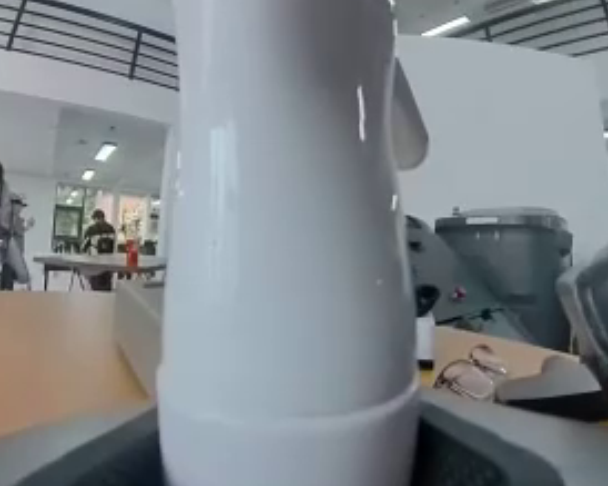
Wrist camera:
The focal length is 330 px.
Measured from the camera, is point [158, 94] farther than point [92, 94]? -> Yes
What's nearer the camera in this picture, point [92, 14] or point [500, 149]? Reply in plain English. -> Point [500, 149] is nearer.
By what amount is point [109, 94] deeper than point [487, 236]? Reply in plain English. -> 2.58 m.
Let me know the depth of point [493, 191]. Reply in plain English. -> It's about 2.69 m away.
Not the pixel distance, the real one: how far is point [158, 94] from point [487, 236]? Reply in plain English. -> About 5.12 m, straight-line.
